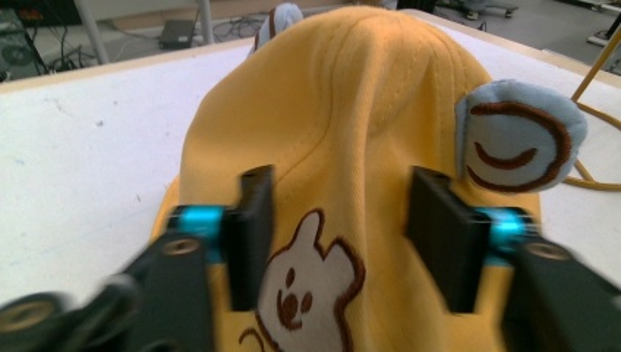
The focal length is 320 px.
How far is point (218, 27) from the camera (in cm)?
242.3
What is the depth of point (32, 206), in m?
0.192
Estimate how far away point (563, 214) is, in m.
0.216
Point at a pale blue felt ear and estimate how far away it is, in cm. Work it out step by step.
Position in the image: (516, 135)
Endpoints: (521, 82), (521, 191)
Size in pixels = 191 - 82 = 109 px
True size ≈ 4.0 cm
Distance = focal length · true size / size in pixels = 320 · 4.0 / 109 = 11.7 cm
